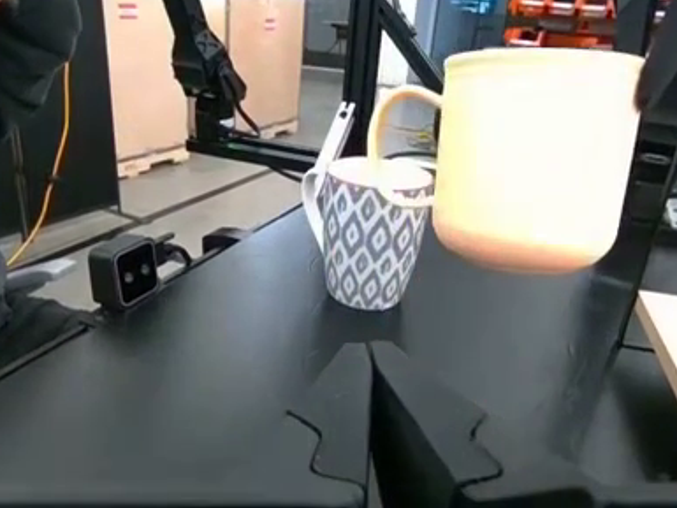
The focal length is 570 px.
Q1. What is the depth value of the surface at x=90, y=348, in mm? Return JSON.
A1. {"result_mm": 381}

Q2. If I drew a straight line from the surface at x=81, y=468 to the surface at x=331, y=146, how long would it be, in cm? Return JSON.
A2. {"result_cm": 54}

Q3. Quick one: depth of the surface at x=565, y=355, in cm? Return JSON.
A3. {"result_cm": 42}

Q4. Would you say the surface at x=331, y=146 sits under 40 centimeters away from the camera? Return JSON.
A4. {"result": false}

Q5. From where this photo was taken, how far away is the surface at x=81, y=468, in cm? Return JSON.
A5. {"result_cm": 28}

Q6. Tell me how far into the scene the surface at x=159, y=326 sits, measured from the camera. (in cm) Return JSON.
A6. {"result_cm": 41}

